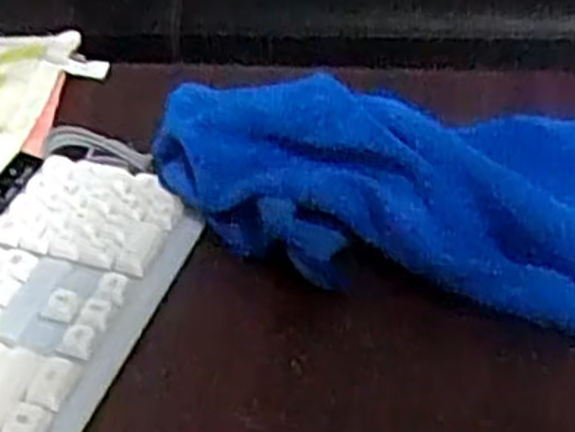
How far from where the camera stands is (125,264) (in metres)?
0.51

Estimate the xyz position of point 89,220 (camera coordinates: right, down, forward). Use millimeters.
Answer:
(-108, 2, 528)

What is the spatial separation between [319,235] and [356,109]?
68 mm

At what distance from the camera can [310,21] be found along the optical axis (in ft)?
2.13

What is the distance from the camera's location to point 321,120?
19.99 inches

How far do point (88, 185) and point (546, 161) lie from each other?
9.82 inches

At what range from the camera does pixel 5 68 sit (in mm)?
705

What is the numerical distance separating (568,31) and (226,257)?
3.379 feet

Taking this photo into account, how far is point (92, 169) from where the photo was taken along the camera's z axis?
1.833ft

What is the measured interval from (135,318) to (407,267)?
13.9cm

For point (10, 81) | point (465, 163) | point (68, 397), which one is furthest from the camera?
point (10, 81)

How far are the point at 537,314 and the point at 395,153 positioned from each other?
0.10m

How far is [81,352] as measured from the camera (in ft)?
1.51

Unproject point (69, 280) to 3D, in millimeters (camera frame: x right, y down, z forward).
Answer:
(-112, 33, 495)

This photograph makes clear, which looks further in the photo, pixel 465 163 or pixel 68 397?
pixel 465 163

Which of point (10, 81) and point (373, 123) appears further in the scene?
point (10, 81)

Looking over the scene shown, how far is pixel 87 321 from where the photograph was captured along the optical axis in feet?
1.55

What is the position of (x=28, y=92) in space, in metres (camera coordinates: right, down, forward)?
(-0.179, -0.085, 0.668)

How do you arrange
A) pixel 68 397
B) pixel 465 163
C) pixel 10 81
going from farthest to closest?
pixel 10 81 → pixel 465 163 → pixel 68 397

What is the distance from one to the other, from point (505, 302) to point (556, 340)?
30 millimetres

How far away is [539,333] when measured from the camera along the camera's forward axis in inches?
18.16

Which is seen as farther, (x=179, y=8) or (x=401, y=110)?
(x=179, y=8)

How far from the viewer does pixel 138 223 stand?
52.9cm
